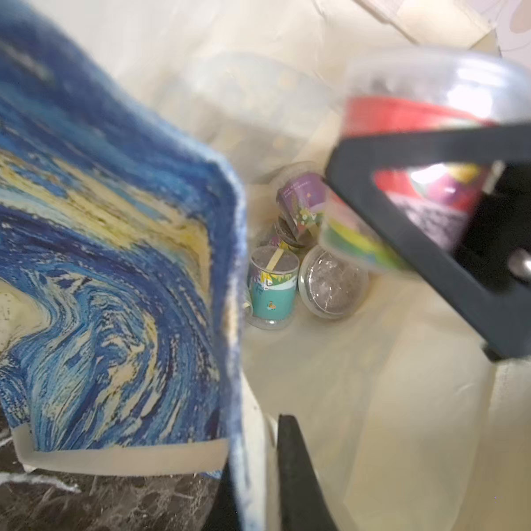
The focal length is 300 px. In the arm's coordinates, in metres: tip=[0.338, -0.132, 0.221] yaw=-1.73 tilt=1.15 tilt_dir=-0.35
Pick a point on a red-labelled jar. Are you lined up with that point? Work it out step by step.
Red-labelled jar: pixel (427, 105)
Spot straight below the gripper: (167, 476)
Error right in the image: about 0.021 m
Error up in the image: about 0.073 m
Image right, in the arm's axes = (cos(yaw), sin(yaw)) = (cos(-1.73), sin(-1.73)) = (-0.159, -0.987)
Image up, in the arm's axes = (-sin(yaw), cos(yaw)) = (0.987, -0.159)
Move = error right * image right + error up * image up = 0.021 * (-0.159, -0.987) + 0.073 * (0.987, -0.159) = (0.069, -0.032) m
New position = tip + move = (0.338, -0.132) + (0.069, -0.032) = (0.407, -0.164) m
Length of the move = sqrt(0.069^2 + (-0.032)^2) = 0.076 m
Lined up (within 0.02 m)? 0.076 >= 0.02, so no
